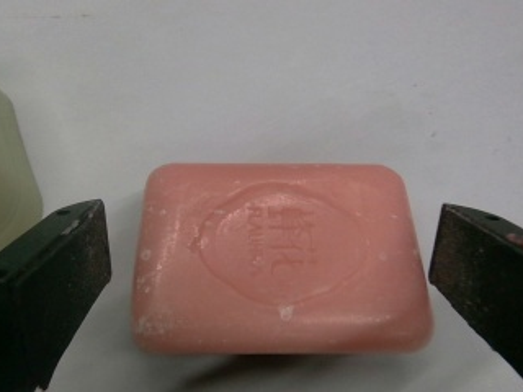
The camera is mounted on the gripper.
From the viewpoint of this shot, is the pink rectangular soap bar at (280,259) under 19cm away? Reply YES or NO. YES
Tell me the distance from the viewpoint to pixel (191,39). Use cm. Around 16.3cm.
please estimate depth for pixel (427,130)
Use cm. Roughly 15.1cm from the viewpoint.
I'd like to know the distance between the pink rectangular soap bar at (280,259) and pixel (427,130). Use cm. Just about 9.8cm.
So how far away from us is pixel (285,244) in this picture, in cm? Depth: 9.2cm.
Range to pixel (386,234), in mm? Depth: 96mm.
